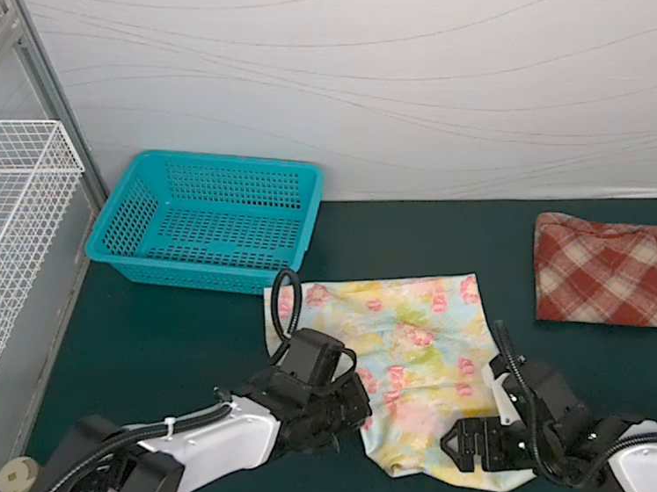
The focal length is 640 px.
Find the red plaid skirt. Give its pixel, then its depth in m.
(611, 274), 1.099 m
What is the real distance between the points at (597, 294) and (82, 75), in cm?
92.1
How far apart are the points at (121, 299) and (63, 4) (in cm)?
46.8
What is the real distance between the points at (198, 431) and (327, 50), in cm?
67.9
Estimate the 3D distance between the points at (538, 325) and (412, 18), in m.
0.522
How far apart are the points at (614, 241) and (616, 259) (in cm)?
4.0
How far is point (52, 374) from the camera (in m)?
1.013
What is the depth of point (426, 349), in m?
1.001
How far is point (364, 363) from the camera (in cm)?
97.1
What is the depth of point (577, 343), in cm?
105.0
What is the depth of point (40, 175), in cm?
72.9
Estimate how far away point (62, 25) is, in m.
0.987
